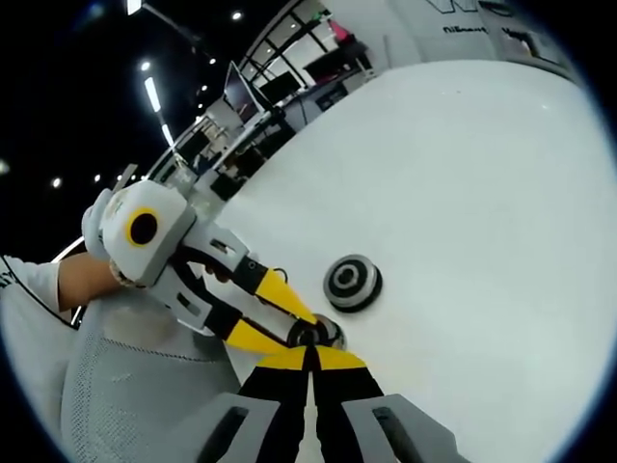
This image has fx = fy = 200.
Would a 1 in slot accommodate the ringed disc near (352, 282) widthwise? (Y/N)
N
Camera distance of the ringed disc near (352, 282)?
about 13.8 cm
